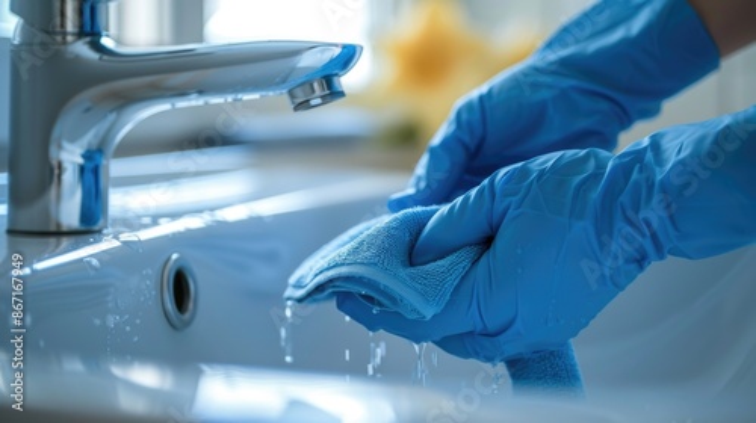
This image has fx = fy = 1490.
i need the depth for the folded cleaning cloth near (415, 286) 29.9 inches
